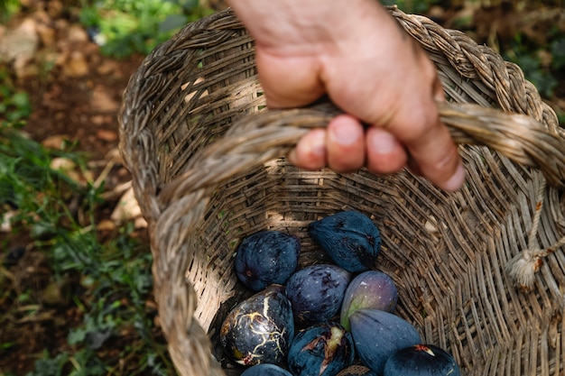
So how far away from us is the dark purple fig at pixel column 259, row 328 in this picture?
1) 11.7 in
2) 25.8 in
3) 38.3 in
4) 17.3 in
2
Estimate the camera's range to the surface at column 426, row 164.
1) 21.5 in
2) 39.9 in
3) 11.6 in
1
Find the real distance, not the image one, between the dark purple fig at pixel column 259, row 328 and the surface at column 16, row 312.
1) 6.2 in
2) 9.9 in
2
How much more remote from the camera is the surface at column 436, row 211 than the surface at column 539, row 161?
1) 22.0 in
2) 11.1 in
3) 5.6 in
3
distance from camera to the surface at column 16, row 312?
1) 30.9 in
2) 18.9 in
1
